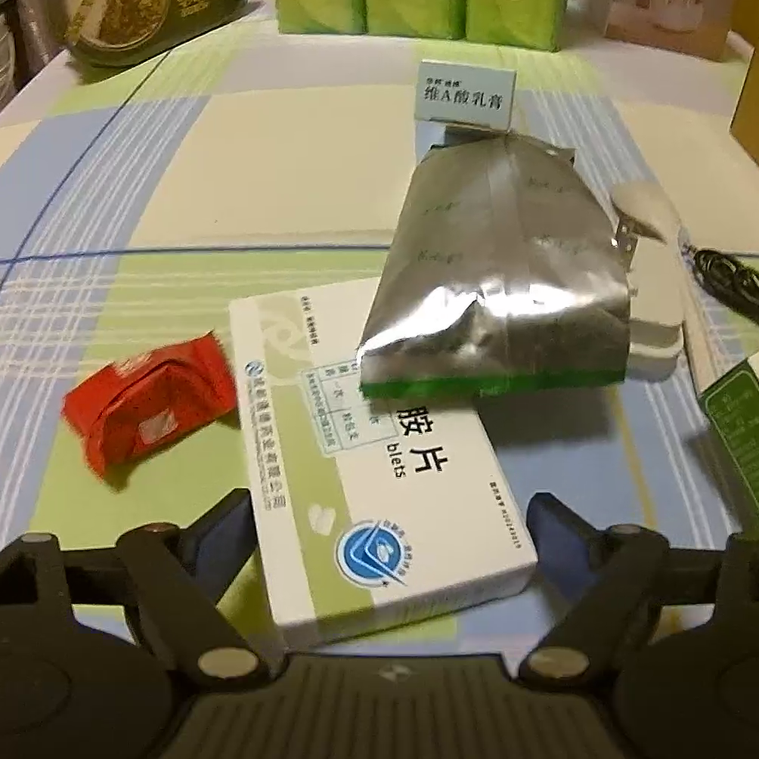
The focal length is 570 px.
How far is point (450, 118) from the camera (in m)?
0.205
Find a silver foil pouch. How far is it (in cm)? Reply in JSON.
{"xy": [504, 277], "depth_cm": 16.6}
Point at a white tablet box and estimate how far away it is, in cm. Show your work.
Location: (376, 459)
Edge pixels: (248, 482), (480, 422)
Span in pixels = sqrt((480 - 248)**2 + (482 - 422)**2) = 240 px
Actual span ~ 7.0 cm
Distance from the camera = focal length * actual span / span in pixels = 570 * 7.0 / 240 = 16.6 cm
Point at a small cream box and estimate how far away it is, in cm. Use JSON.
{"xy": [466, 100], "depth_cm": 20.1}
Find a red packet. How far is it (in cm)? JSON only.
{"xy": [153, 406], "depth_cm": 18.0}
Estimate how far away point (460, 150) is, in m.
0.220
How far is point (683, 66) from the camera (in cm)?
43.0
